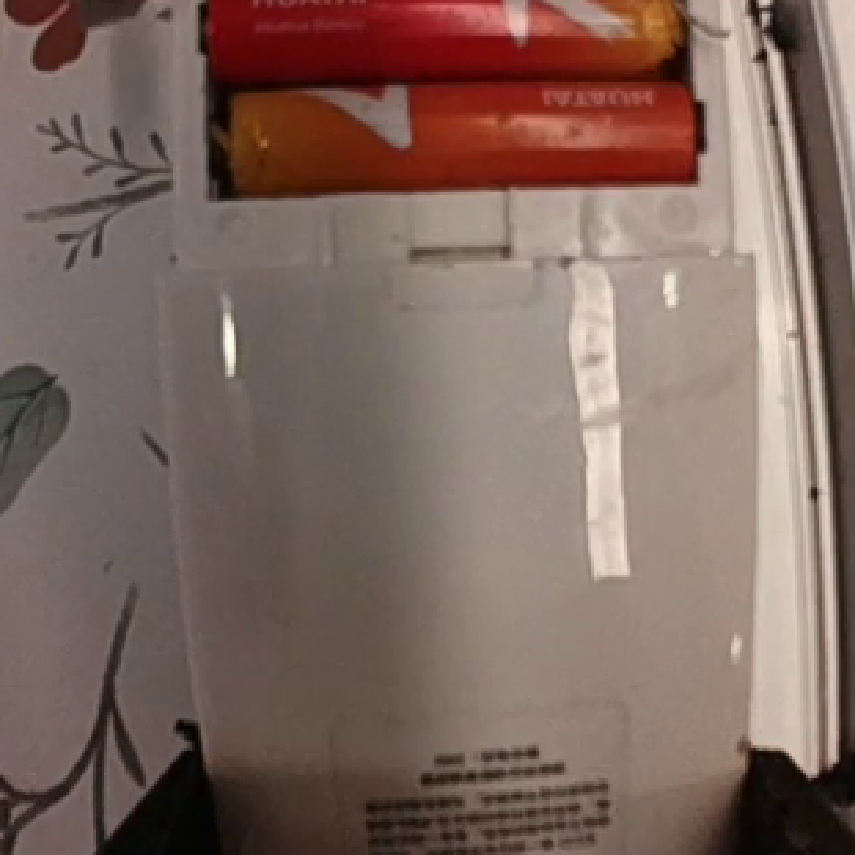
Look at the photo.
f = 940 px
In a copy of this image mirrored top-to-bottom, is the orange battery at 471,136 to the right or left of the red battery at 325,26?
Right.
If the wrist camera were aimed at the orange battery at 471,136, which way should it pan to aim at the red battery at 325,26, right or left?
Left.
